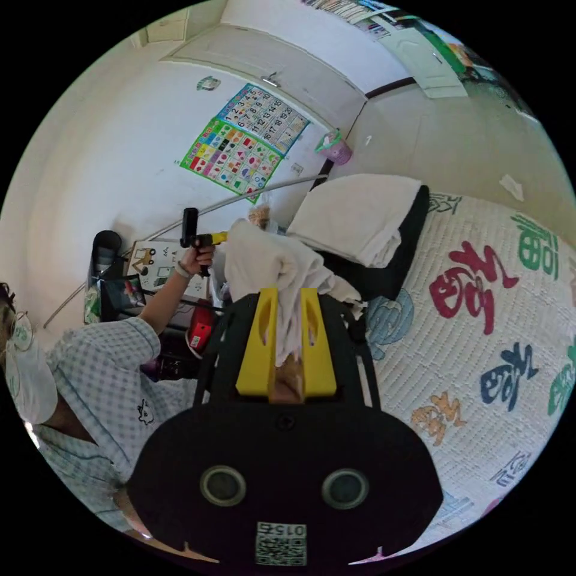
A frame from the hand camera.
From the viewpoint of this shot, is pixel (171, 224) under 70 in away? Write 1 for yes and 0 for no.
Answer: 1
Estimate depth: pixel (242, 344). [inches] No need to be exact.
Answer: Pixel (242, 344) sits about 3 in away.
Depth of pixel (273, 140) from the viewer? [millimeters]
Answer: Its depth is about 1058 mm.
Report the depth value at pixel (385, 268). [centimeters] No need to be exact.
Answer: About 19 cm from the camera.
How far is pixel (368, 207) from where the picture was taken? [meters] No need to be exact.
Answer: 0.20 m from the camera.
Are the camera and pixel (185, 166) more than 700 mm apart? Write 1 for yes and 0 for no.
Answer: 1
